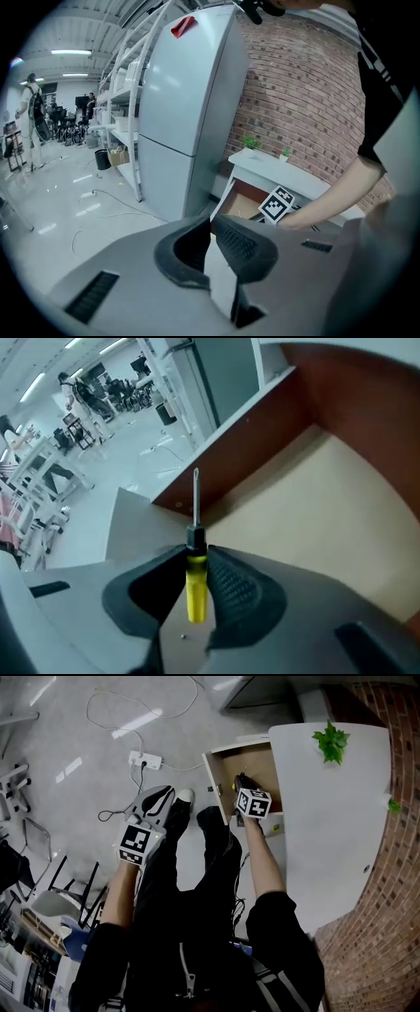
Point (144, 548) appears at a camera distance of 7.1 in.
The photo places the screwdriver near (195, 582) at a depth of 4.5 in.
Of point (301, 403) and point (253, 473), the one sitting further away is point (253, 473).
